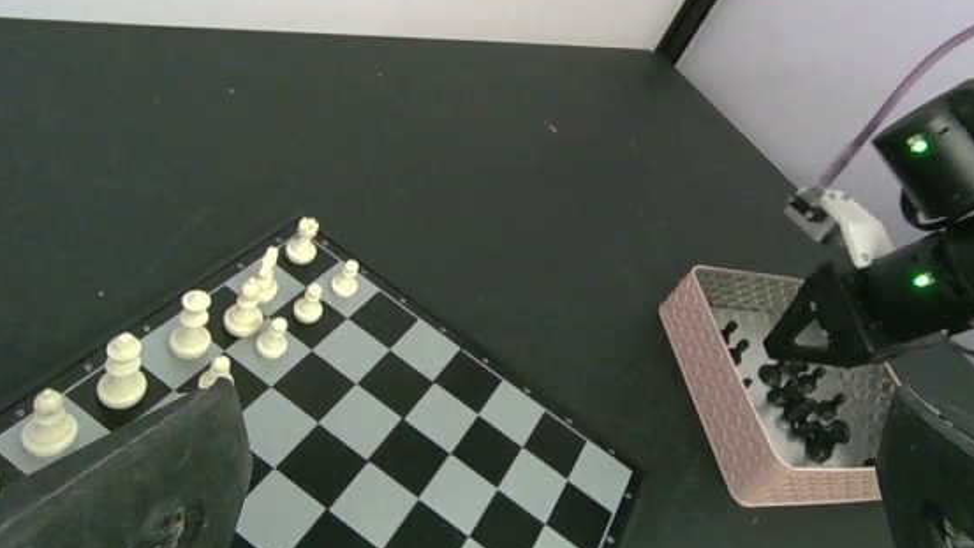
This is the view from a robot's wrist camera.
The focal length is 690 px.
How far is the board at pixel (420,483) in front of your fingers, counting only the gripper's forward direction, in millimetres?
approximately 181 millimetres
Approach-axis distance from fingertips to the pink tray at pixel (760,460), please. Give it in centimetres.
approximately 25.3 centimetres
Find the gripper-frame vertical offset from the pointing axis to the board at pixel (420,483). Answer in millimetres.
down 215 millimetres
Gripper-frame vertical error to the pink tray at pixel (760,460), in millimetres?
down 272 millimetres
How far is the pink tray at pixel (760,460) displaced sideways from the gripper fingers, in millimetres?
right 123 millimetres
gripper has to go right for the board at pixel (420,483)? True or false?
false
